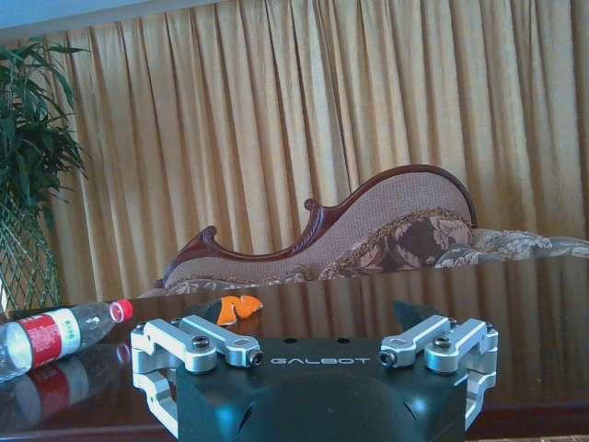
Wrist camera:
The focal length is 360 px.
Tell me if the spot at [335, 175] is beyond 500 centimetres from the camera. No
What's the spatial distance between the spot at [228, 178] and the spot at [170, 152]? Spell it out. Forty-five centimetres
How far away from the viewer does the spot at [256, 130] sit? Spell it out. Two hundred forty-one centimetres
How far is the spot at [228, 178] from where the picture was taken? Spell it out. Two hundred forty-seven centimetres
